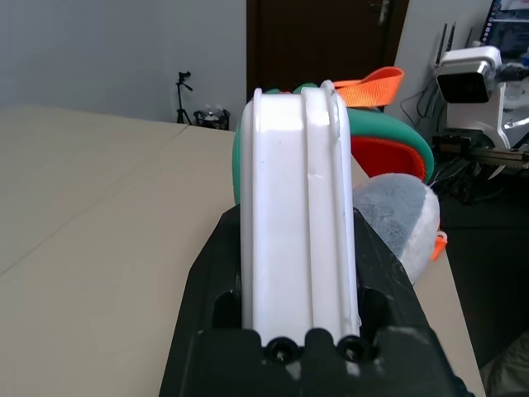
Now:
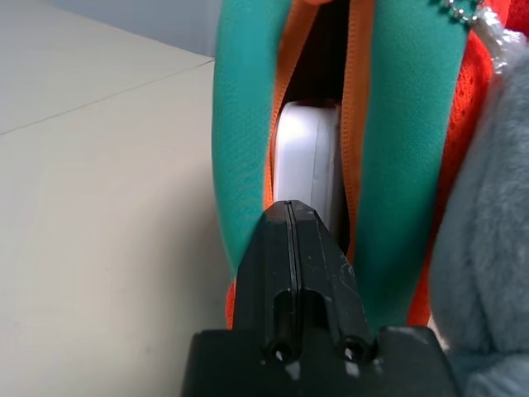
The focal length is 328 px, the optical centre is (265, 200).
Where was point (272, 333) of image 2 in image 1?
on the gripper
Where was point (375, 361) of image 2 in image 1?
on the gripper
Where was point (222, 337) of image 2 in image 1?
on the gripper
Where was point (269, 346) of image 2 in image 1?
on the gripper
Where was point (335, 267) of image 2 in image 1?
on the gripper
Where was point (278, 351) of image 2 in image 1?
on the gripper
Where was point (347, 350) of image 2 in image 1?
on the gripper
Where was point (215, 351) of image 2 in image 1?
on the gripper
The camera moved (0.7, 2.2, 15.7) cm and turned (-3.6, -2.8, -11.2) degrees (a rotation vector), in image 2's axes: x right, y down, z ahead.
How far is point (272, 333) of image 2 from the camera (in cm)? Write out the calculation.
In image 1: it moves with the camera, so can't triangulate
Depth by eye ≈ 6.7 cm
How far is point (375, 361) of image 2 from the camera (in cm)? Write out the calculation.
In image 1: it moves with the camera, so can't triangulate
Depth by eye ≈ 6.0 cm
